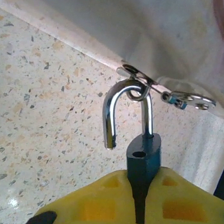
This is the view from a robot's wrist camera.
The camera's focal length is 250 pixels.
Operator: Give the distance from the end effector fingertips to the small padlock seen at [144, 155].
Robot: Approx. 0.016 metres.
